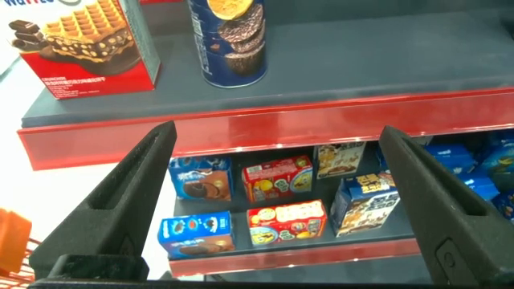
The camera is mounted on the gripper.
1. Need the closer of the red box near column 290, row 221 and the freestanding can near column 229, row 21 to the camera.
freestanding can
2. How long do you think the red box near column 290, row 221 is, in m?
0.128
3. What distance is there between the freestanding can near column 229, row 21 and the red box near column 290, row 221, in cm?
34.1
